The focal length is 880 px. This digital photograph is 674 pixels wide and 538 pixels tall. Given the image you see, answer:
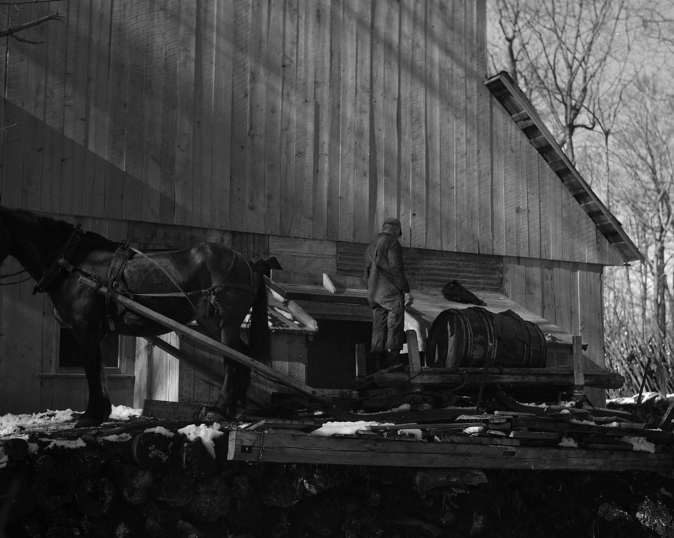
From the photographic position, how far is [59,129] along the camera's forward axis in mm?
11840

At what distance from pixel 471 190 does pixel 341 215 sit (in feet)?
7.96

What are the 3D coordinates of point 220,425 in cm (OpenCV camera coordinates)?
(-108, 145, 813)

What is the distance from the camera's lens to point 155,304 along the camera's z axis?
348 inches

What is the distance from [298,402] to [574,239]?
24.6 feet

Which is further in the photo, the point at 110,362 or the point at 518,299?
the point at 518,299

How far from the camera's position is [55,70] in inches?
470

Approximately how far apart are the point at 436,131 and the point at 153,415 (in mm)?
7595

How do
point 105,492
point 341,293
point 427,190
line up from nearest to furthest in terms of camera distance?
point 105,492 → point 341,293 → point 427,190

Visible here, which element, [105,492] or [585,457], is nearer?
[105,492]

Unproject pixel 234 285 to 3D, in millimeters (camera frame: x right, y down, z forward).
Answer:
(-1038, 166, 8875)

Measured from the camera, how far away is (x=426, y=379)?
9060 millimetres

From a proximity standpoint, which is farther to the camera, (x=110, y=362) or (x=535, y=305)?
(x=535, y=305)

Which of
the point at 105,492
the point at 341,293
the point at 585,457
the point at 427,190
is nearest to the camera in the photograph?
the point at 105,492

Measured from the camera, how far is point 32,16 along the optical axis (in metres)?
12.0

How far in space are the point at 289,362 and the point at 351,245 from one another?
379 centimetres

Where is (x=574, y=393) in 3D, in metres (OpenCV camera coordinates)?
(2.72, 1.43, 10.02)

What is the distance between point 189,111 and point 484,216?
203 inches

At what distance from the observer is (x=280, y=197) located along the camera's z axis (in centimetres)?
1310

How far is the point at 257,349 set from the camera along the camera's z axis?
8976mm

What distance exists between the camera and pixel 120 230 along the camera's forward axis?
1204 cm

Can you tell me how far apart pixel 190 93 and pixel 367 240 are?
11.3 feet

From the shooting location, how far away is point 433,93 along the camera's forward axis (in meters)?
14.6
